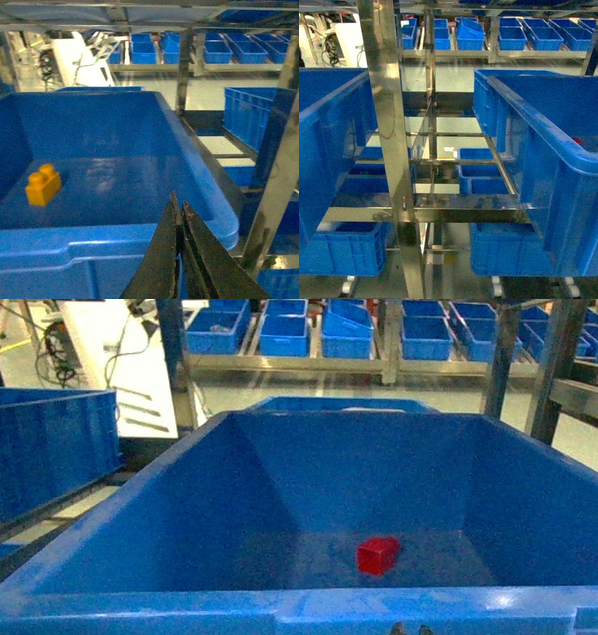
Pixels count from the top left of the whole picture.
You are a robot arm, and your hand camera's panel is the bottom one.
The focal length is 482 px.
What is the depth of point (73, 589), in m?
0.229
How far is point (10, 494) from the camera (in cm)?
71.1
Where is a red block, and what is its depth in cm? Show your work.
Location: (377, 553)
Opposite edges: (377, 537), (377, 576)
Span in the image = 576 - 537 = 39 px
Actual span: about 4.9 cm
Depth = focal length * actual span / span in the image = 482 * 4.9 / 39 = 60.6 cm
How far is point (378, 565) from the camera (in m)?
0.567
